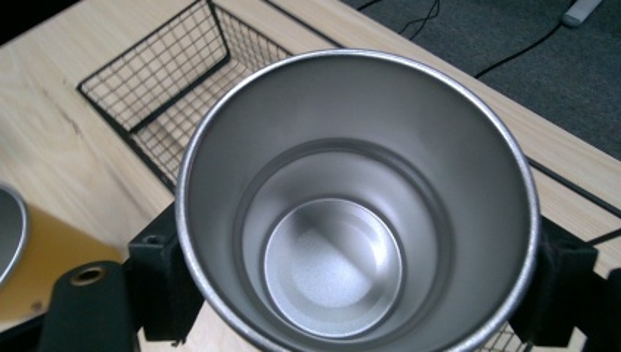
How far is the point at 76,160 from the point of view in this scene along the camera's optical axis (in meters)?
0.328

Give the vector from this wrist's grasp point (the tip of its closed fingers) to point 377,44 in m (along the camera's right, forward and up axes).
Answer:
(0.070, 0.255, 0.162)

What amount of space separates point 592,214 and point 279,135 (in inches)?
12.27

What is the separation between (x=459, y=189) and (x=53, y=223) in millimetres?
242

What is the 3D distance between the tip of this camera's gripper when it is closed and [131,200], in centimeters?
26.4

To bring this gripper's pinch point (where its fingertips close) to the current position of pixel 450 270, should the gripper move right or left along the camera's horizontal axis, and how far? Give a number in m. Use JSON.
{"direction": "right", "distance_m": 0.026}

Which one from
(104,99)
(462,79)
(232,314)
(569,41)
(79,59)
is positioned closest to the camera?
(232,314)

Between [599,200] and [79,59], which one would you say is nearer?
[599,200]

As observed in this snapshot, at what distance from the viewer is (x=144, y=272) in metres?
0.066

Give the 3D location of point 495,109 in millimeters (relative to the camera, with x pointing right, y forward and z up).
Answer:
(189, 321, 69)

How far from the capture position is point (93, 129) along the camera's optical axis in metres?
0.343

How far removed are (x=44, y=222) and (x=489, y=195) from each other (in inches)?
9.58

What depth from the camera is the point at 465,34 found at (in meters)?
1.220

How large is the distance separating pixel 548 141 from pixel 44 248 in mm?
412

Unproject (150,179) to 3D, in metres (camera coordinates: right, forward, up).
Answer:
(-0.157, 0.312, -0.003)

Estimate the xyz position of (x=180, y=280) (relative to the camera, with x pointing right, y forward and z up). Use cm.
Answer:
(-2.9, 7.0, -2.3)

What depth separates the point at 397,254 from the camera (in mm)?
103

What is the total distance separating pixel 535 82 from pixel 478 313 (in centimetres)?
134.4

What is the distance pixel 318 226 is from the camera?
0.359 feet

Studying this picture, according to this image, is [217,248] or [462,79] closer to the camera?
[217,248]

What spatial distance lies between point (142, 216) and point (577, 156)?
1.344ft

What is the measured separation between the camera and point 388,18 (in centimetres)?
128.3

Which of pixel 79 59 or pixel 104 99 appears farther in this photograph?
pixel 79 59

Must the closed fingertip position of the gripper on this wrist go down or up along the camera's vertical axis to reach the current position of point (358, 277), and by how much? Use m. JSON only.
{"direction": "down", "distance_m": 0.024}

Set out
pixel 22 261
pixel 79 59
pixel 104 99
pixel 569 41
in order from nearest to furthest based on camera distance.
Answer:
pixel 22 261 < pixel 104 99 < pixel 79 59 < pixel 569 41

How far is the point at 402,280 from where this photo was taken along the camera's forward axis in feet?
0.324

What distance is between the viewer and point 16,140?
34.4 centimetres
